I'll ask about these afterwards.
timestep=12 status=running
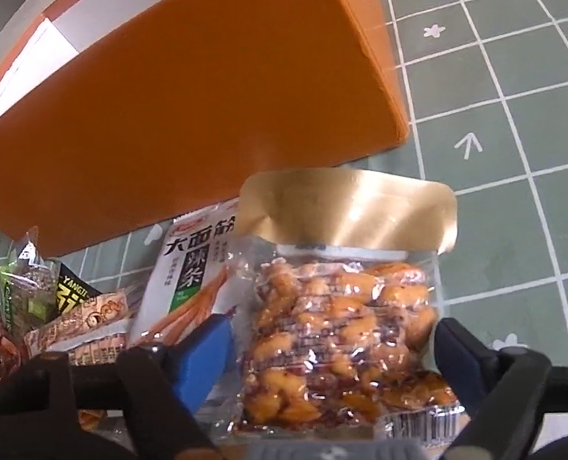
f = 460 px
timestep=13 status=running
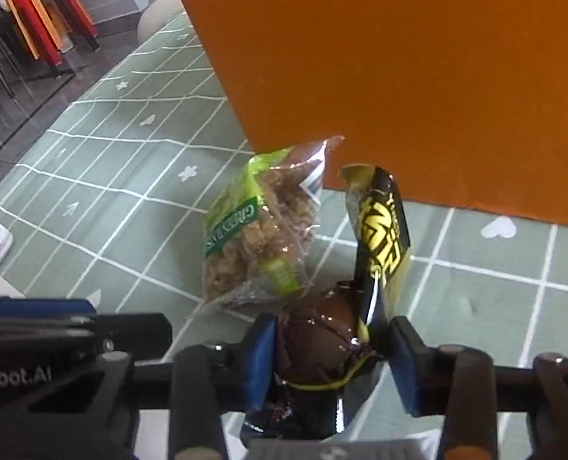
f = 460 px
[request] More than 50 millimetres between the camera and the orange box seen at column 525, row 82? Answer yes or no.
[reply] Yes.
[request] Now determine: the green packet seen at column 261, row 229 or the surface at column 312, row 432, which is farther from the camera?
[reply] The green packet seen at column 261, row 229.
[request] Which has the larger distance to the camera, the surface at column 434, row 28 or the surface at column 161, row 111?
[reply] The surface at column 161, row 111.
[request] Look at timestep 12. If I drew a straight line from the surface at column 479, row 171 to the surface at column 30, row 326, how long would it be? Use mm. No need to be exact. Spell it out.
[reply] Two hundred seventy-nine millimetres.
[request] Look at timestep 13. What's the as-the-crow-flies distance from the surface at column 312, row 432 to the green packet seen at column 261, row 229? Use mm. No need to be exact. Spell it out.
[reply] Seventy-four millimetres.
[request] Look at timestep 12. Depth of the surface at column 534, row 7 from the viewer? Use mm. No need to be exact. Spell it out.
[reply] Two hundred twenty-one millimetres.
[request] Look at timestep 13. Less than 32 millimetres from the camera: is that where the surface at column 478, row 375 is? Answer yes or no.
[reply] No.
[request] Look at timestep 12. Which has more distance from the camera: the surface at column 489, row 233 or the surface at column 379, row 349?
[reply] The surface at column 489, row 233.
